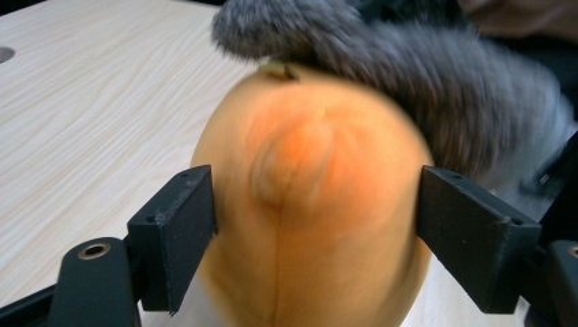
Question: Give an estimate of the distance between the spot at column 14, row 210 and the orange fruit at column 310, row 205. (Unit: meters) Use a full sentence.
Answer: distance from the spot at column 14, row 210 to the orange fruit at column 310, row 205 is roughly 0.219 m

Question: Where along the depth axis is the spot at column 225, row 240, counting from the camera, in meters? Use a full sentence.
Answer: From the lens, the spot at column 225, row 240 is about 0.093 m away.

Question: Tell me which of the spot at column 199, row 70 and the orange fruit at column 310, row 205 is more distant from the lens. Use a full sentence.
Answer: Of the spot at column 199, row 70 and the orange fruit at column 310, row 205, the more distant from the viewpoint is the spot at column 199, row 70.

Question: closer to camera: the spot at column 535, row 199 or the spot at column 14, row 210? Use a full sentence.
Answer: Comparing the spot at column 535, row 199 and the spot at column 14, row 210, the smaller distance from the camera belongs to the spot at column 14, row 210.

Question: Measure the straight-line distance from the spot at column 535, row 199 to the spot at column 199, row 70. (Unit: meters) Use a full sentence.
Answer: In the real scene, the spot at column 535, row 199 and the spot at column 199, row 70 are separated by 1.329 m, point to point.

Question: Camera distance of the spot at column 228, row 207, in meters? Use a full sentence.
Answer: The camera's distance to the spot at column 228, row 207 comes out to 0.092 m.

Question: need distance the spot at column 225, row 240 to the spot at column 314, row 59
(Unit: meters) Use a full sentence.
Answer: The spot at column 314, row 59 lies at a distance from the spot at column 225, row 240 of about 0.074 m.

Question: Measure how far the spot at column 228, row 207 and the spot at column 87, row 59 are from each other. (Unit: meters) Use a full sentence.
Answer: The spot at column 228, row 207 and the spot at column 87, row 59 sit about 0.341 m from each other.

